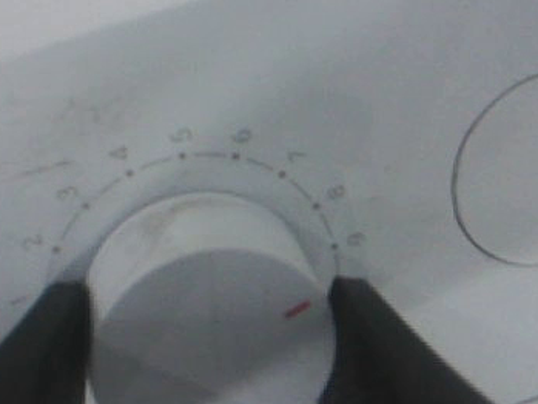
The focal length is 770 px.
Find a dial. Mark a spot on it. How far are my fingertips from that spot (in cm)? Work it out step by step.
Where the fingertips would meet: pixel (199, 341), depth ≈ 12.0 cm
Dial: pixel (202, 346), depth ≈ 10.4 cm
Ahead = object depth - fingertip depth = 10.4 - 12.0 = -1.6 cm
Right of the fingertips ≈ 0.0 cm
Down from the fingertips ≈ -0.4 cm
Total distance = √(ahead² + right² + down²) = √((-1.6)² + 0.0² + (-0.4)²) = 1.6 cm
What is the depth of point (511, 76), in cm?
13.2
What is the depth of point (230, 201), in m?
0.11
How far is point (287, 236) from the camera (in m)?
0.11
